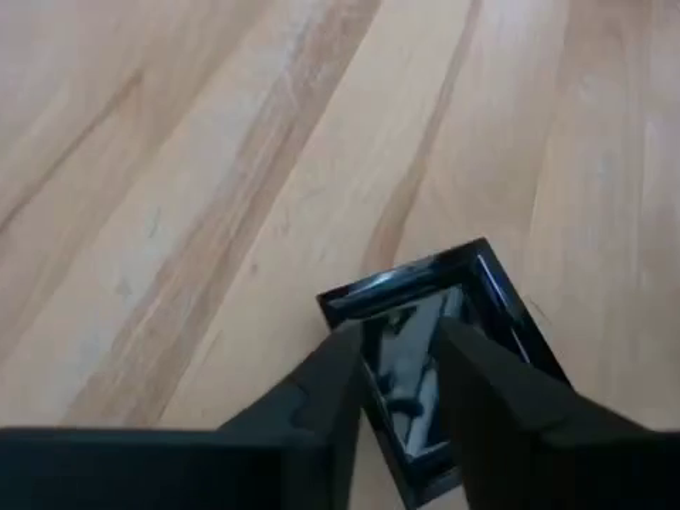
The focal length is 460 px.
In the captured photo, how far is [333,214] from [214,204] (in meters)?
0.042

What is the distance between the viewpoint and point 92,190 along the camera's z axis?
15.5cm

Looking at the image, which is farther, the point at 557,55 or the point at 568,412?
the point at 557,55

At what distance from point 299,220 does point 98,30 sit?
11.8 cm

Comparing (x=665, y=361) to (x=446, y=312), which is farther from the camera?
(x=665, y=361)

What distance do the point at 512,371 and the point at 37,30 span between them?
0.697 ft

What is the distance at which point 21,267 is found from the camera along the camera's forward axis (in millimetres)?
140

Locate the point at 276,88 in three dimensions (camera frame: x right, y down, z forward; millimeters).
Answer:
(-26, -68, 189)

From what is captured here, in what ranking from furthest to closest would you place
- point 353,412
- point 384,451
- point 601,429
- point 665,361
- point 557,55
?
point 557,55 > point 665,361 > point 384,451 > point 353,412 > point 601,429

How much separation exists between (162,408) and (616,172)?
203 millimetres

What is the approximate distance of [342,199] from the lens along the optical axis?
0.170 m

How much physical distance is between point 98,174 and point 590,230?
7.34 inches

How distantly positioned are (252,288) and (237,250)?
15mm

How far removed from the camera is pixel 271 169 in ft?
0.560

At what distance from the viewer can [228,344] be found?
0.459ft

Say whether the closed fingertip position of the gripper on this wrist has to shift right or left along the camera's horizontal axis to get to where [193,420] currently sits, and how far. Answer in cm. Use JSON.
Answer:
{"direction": "left", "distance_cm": 5.4}

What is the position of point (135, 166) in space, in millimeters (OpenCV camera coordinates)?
(-72, -31, 162)

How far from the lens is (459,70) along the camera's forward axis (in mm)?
212

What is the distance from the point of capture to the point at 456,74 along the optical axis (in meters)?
0.210

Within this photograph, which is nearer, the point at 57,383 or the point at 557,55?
the point at 57,383

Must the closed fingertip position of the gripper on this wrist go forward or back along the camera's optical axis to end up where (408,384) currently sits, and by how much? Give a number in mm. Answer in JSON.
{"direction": "forward", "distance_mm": 21}

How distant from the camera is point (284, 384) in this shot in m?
0.072

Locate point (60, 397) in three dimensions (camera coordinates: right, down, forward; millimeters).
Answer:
(-77, 39, 126)

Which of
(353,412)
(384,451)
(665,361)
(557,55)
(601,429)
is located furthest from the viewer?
(557,55)

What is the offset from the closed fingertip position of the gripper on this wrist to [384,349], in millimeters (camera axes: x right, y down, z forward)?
(0, 8, 24)

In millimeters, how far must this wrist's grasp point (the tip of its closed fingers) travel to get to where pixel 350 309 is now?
28

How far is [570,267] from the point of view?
0.173 m
